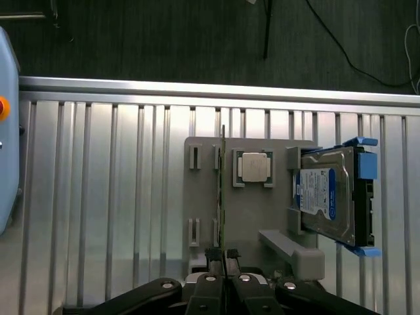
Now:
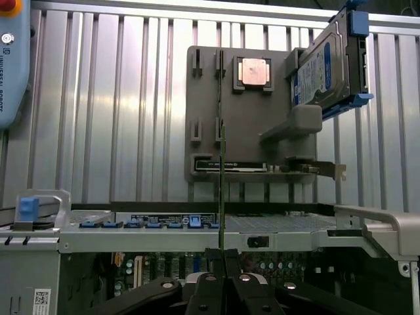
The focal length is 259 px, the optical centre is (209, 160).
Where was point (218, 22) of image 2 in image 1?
[217, 108]
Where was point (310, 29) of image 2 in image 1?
[313, 112]
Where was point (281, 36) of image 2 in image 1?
[283, 119]
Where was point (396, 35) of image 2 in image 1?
[403, 116]
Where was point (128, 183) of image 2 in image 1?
[124, 284]
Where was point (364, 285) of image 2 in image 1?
out of view
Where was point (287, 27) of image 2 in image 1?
[289, 110]
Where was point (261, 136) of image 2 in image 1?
[261, 235]
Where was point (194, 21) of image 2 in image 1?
[192, 107]
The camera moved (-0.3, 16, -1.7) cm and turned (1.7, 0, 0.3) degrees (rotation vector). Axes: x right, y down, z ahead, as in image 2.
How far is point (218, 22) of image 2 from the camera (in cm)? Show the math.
Same point in image 1: (217, 108)
Lens distortion: small
Corrected for the turn = (217, 108) rotated by (-1.7, 0, -0.3) degrees = (217, 116)
Shift in y = 116 - 22 = 94 px
Pixels from centre = 116 - 160 = -44 px
Depth = (focal length * move down - pixels from centre * move ahead) / shift = (259 * 16 - (-44) * (-1.7)) / 94 = (4144 - 74.8) / 94 = 4069.2 / 94 = 43.3 cm
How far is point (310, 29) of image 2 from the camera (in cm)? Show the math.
Same point in image 1: (313, 112)
Lens distortion: small
Corrected for the turn = (313, 112) rotated by (-1.7, 0, -0.3) degrees = (312, 119)
Shift in y = 119 - 29 = 90 px
Pixels from centre = 119 - 160 = -41 px
Depth = (focal length * move down - pixels from centre * move ahead) / shift = (259 * 16 - (-41) * (-1.7)) / 90 = (4144 - 69.7) / 90 = 4074.3 / 90 = 45.3 cm
